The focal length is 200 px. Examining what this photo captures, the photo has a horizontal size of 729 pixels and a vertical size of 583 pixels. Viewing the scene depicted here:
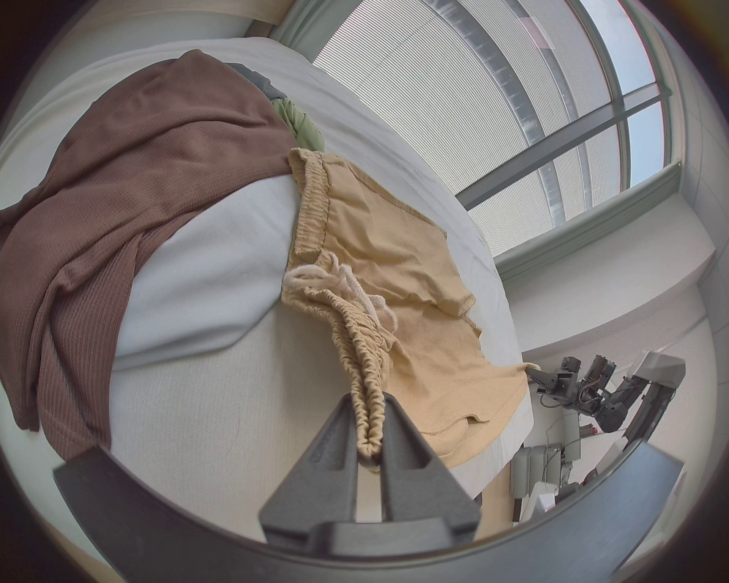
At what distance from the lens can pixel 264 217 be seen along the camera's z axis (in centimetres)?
14.7

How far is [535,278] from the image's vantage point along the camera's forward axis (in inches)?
64.12

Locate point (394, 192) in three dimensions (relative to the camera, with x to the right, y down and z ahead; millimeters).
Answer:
(70, -233, 427)

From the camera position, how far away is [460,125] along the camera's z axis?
90.7 cm

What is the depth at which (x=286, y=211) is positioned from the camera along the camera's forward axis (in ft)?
0.557

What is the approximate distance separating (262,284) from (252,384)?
78 mm

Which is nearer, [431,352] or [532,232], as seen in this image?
[431,352]

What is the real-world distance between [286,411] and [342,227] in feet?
0.577

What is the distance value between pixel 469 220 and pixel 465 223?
265 mm

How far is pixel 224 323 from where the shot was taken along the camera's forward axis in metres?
0.119

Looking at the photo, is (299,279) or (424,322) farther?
(424,322)

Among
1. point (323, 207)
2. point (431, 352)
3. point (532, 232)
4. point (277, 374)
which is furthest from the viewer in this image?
point (532, 232)

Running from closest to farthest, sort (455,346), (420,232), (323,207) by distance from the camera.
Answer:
(323,207) → (455,346) → (420,232)

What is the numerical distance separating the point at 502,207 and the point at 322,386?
5.749ft

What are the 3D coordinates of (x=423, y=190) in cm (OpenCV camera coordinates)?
(20.5, -35.2, 62.1)

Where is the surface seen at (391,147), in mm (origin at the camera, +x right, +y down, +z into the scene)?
(94, -501, 585)

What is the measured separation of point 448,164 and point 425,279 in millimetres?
1299

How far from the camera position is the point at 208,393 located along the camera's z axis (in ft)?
0.339

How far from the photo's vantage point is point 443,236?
19.67 inches

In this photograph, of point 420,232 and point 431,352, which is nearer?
point 431,352

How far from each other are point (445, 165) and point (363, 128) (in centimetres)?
95.0

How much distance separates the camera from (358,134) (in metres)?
0.433

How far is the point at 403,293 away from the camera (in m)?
0.250
